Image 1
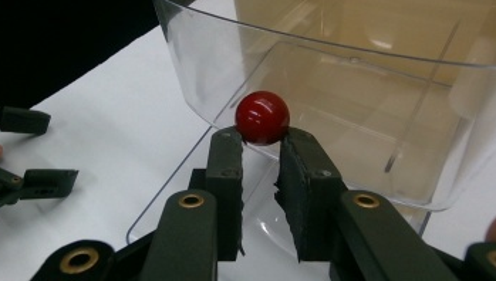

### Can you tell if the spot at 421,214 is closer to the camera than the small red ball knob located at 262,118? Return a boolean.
false

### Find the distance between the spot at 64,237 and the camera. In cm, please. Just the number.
23.1

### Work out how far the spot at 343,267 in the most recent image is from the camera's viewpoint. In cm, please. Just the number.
7.4

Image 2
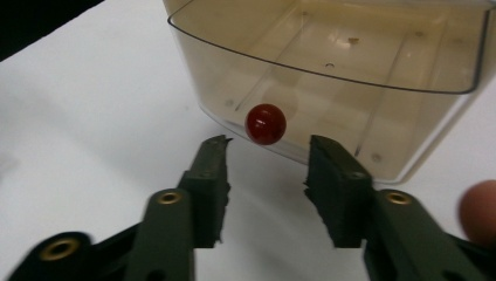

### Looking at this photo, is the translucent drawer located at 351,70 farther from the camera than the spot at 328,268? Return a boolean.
true

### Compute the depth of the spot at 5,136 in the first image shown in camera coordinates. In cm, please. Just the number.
31.3

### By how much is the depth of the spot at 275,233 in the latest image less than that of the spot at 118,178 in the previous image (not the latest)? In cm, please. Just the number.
13.0

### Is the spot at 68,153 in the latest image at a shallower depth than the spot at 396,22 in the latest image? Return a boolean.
true

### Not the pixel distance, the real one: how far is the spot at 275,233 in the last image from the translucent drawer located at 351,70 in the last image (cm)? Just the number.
13.6

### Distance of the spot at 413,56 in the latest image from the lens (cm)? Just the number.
19.4

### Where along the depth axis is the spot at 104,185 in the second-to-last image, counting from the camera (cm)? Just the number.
26.0

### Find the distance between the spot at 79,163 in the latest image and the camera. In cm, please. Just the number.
17.8

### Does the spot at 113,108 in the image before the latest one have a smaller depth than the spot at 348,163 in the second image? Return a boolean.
false

